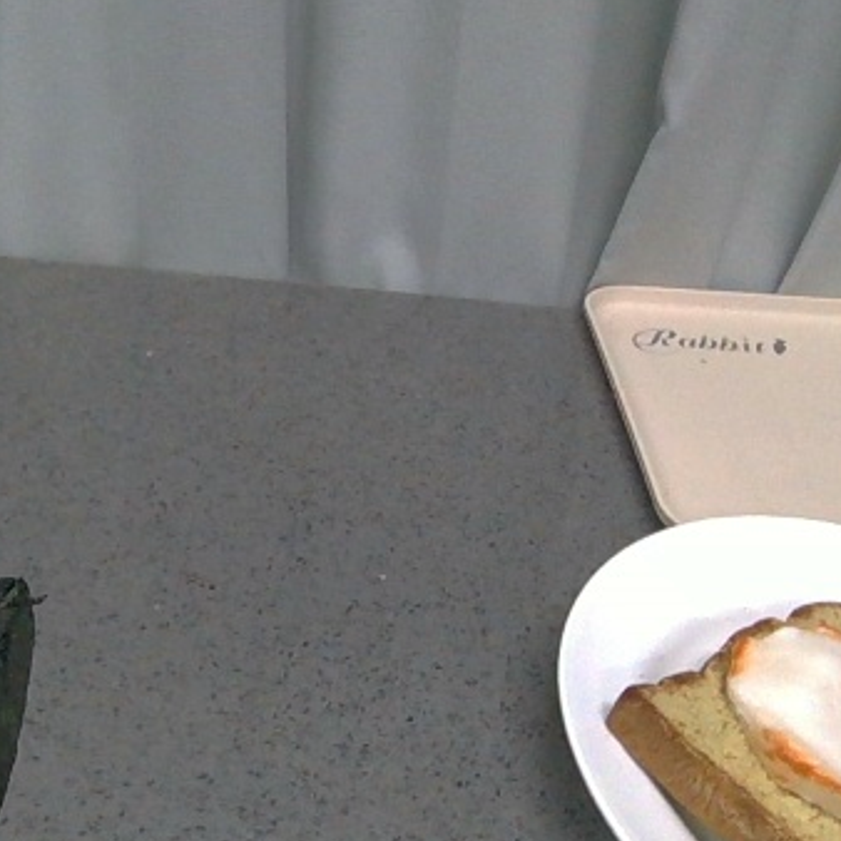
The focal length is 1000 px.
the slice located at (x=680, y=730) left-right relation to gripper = right
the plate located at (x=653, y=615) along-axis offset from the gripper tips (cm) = 23
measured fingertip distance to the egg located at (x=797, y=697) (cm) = 28
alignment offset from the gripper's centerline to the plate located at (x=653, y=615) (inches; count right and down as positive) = +4, +8
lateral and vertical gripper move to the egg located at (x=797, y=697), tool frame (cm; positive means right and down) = +14, +18
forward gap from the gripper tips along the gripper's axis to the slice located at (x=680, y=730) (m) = 0.15
